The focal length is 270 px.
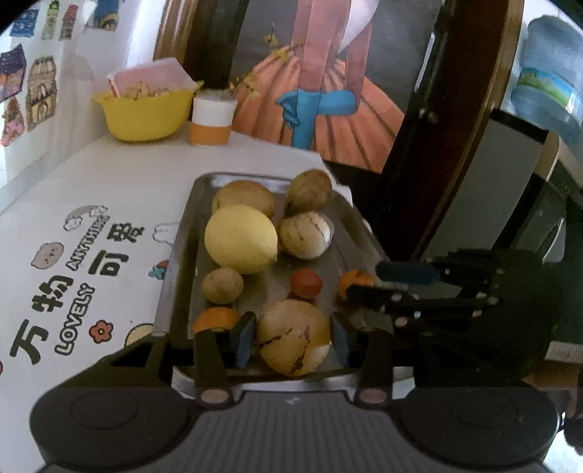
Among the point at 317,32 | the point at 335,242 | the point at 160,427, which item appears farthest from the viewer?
the point at 317,32

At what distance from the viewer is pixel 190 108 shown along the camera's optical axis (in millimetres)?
431

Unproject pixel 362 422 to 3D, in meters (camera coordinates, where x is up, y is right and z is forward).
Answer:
(-0.036, 0.015, 0.047)

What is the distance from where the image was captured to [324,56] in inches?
25.64

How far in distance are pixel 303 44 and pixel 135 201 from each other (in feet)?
2.260

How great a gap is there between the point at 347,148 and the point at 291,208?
65.7cm

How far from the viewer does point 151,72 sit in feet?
1.207

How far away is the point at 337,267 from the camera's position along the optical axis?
0.865 ft

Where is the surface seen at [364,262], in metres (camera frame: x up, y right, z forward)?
(-0.011, 0.075, 0.277)

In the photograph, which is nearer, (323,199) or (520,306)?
(520,306)

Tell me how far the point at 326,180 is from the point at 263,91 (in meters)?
0.570

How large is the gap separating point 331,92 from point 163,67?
1.713ft

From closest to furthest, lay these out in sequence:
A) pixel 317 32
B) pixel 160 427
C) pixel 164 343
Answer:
pixel 160 427
pixel 164 343
pixel 317 32

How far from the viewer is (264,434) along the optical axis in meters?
0.045

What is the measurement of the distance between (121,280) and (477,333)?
0.779 ft

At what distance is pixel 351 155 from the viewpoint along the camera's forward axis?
0.875 meters

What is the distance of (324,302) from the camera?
0.727 ft

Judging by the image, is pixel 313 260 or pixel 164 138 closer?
pixel 313 260

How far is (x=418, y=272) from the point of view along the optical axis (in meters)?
0.194

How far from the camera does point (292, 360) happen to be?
13.7cm

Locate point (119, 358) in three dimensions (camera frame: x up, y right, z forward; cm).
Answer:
(-3.4, -5.7, 7.0)

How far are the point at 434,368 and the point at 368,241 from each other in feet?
0.760

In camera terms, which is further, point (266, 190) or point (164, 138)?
point (164, 138)
